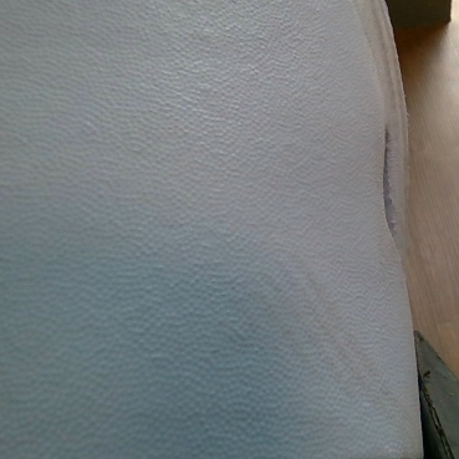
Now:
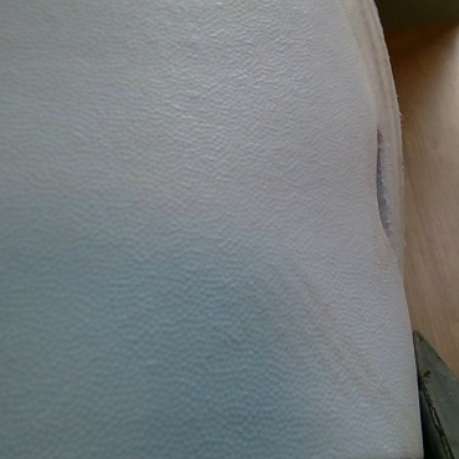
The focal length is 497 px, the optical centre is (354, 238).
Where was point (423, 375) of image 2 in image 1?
on the gripper
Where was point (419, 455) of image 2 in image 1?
on the gripper
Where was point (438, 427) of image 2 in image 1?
on the gripper
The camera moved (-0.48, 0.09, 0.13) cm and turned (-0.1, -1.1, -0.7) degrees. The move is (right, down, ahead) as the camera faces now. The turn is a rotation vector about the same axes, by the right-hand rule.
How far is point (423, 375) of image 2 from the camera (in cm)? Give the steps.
In image 1: it moves with the camera, so can't triangulate
Depth by eye ≈ 7.8 cm
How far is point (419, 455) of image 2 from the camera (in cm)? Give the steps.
In image 1: it moves with the camera, so can't triangulate
Depth by eye ≈ 6.8 cm
